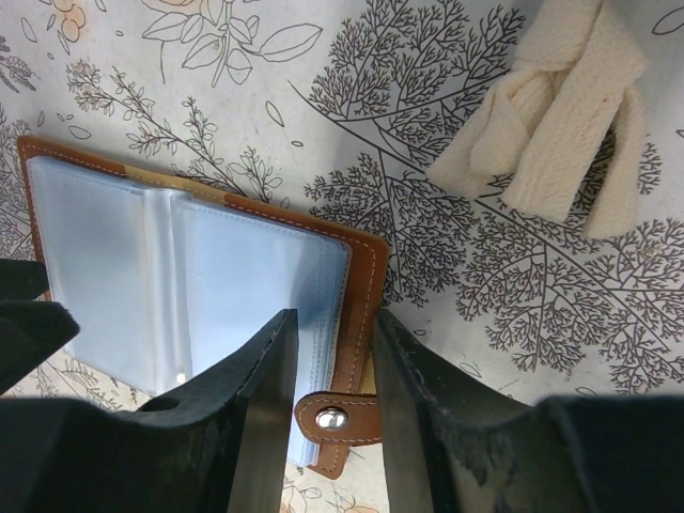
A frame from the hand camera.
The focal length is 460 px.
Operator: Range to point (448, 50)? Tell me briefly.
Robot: The range from the camera to point (448, 50) is 5 inches.
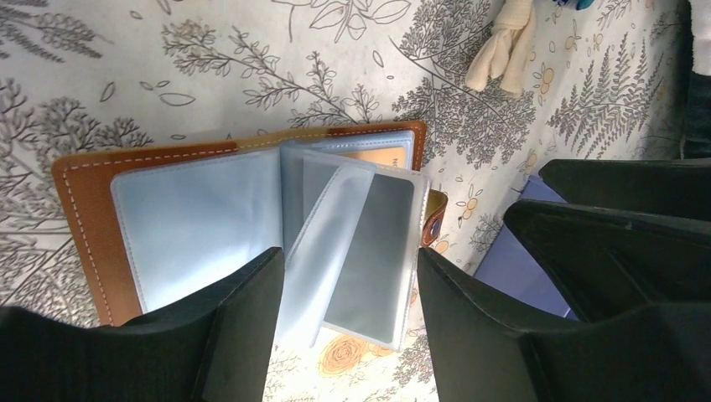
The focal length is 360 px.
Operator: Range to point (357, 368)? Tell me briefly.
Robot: The range from the camera to point (357, 368) is 10 inches.
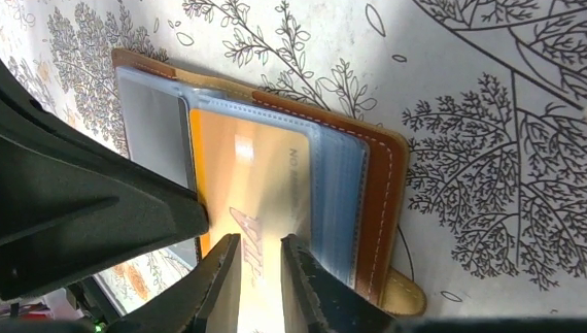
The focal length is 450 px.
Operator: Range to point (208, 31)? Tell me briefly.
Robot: The range from the camera to point (208, 31) is 6 inches.
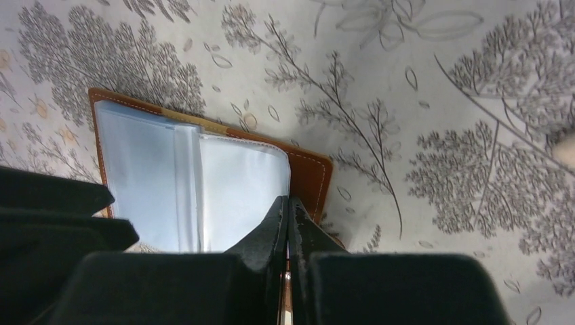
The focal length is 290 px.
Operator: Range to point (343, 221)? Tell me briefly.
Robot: The range from the camera to point (343, 221) is 6 inches.
